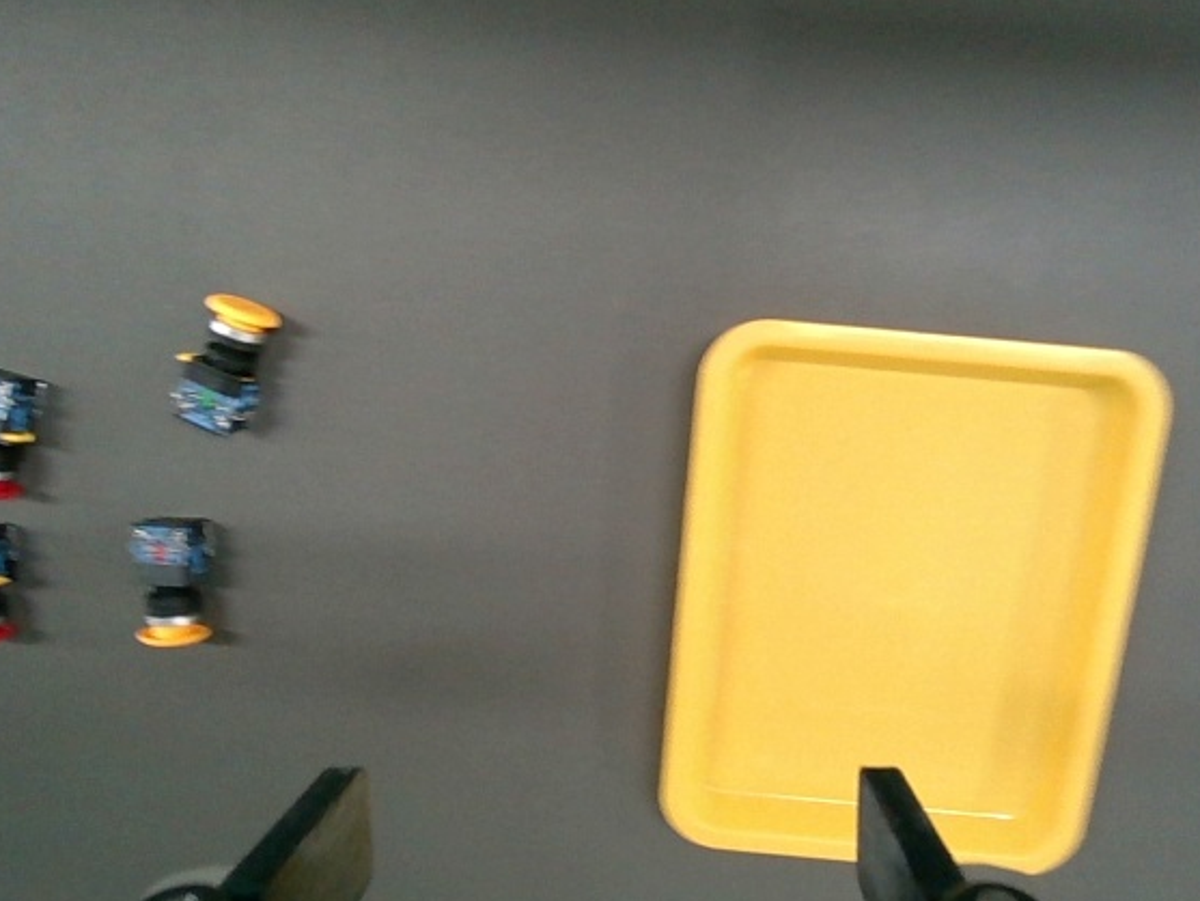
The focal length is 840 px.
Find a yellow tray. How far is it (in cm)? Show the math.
Location: (916, 509)
Edges: (681, 578), (1127, 619)
Apparent size = √((1127 - 681)² + (619 - 578)²) = 448 px
Physical size ≈ 26.6 cm
Depth = focal length × physical size / apparent size = 840 × 26.6 / 448 = 49.9 cm
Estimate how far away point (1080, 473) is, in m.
0.502
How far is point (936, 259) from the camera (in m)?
0.482
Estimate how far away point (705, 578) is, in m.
0.498
